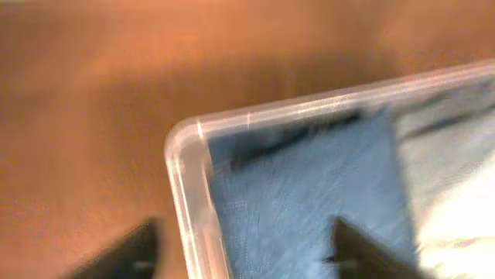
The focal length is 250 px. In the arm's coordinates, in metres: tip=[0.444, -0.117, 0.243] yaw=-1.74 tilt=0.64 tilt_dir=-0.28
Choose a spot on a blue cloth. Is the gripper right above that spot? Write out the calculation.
Blue cloth: pixel (309, 202)
Going straight down, the gripper lands at: (235, 204)
Error right in the image ≈ 0.065 m
Error up in the image ≈ 0.002 m
Image right, in the arm's axes = (cos(yaw), sin(yaw)) = (cos(-1.74), sin(-1.74)) = (-0.168, -0.986)
Image up, in the arm's axes = (-sin(yaw), cos(yaw)) = (0.986, -0.168)
Move = error right × image right + error up × image up = 0.065 × (-0.168, -0.986) + 0.002 × (0.986, -0.168) = (-0.009, -0.064) m
Target = tip + move = (0.444, -0.117) + (-0.009, -0.064) = (0.435, -0.181) m
Length of the move = √((-0.009)² + (-0.064)²) = 0.065 m
Lined up (within 0.02 m)? 0.065 ≥ 0.02, so no
